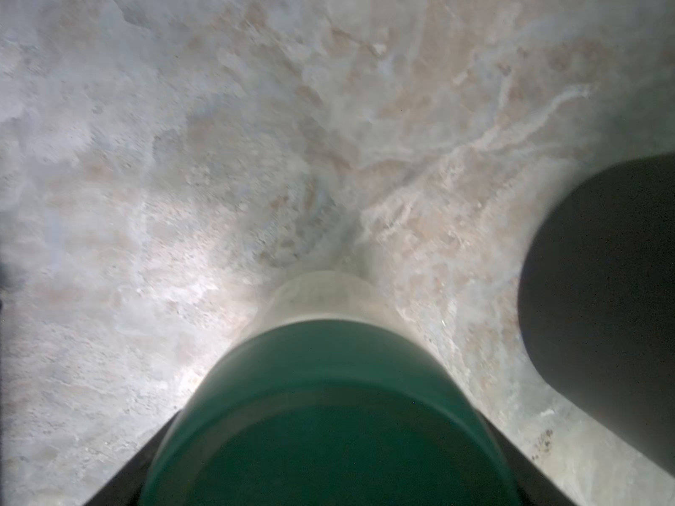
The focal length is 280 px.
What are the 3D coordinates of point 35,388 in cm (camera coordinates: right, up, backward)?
(-19.7, -8.2, -17.2)

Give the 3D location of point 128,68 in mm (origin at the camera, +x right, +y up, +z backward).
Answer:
(-120, 100, -159)

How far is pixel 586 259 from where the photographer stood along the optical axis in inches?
6.88

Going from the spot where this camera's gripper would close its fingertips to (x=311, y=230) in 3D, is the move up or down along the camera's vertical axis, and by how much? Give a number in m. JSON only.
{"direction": "up", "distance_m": 0.066}

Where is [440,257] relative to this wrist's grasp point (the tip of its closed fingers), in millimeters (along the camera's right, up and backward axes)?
(75, 49, -107)

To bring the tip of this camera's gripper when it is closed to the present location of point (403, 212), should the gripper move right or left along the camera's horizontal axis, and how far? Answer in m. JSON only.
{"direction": "right", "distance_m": 0.048}

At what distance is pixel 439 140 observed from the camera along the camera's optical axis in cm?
19.0

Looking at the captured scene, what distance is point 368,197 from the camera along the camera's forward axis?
188 millimetres

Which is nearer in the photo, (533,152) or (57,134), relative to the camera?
(57,134)

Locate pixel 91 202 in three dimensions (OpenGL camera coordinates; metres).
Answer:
(-0.149, 0.029, -0.164)

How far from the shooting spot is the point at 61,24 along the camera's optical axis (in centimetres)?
15.1

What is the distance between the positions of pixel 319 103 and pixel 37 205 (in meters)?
0.18

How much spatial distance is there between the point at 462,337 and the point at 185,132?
22.6cm

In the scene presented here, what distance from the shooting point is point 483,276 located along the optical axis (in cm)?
20.8

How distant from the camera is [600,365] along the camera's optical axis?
0.16m

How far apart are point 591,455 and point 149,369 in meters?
0.35

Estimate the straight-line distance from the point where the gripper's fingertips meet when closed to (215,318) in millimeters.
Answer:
119

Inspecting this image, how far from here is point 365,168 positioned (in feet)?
0.61

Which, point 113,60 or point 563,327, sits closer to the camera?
point 113,60

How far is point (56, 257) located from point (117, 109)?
0.09 m

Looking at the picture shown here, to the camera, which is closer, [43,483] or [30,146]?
[30,146]

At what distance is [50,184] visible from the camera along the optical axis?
0.524ft

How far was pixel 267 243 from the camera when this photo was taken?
0.600 feet

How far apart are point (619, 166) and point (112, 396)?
37.1cm

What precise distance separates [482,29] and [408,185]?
0.10 m
